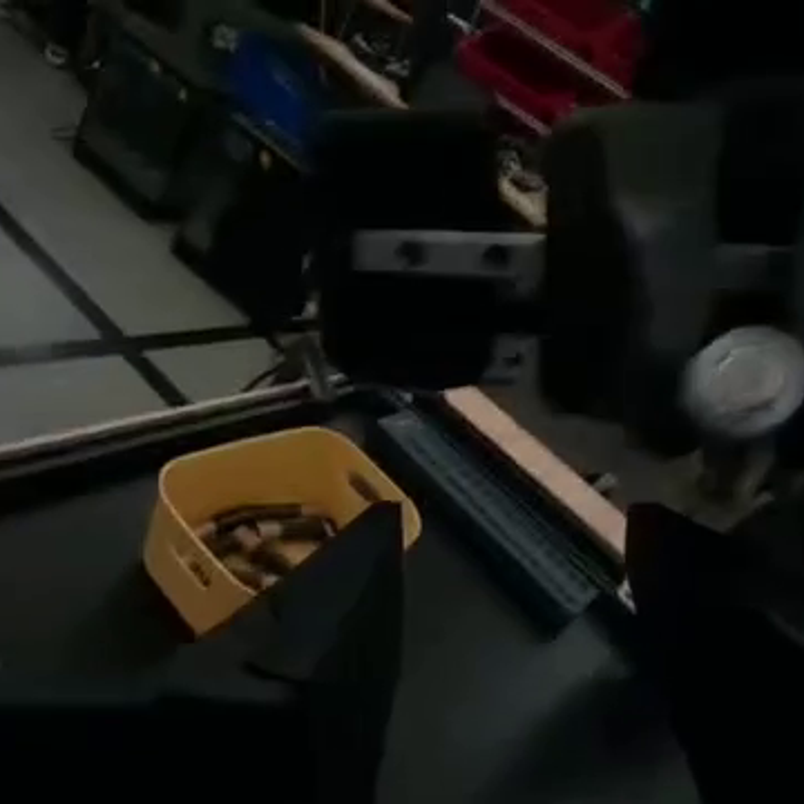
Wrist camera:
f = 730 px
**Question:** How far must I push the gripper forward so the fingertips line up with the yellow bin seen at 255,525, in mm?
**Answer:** 300

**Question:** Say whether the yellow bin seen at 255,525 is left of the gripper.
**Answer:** Yes.

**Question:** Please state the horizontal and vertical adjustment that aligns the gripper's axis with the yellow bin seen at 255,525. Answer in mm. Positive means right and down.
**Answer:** [-131, 166]

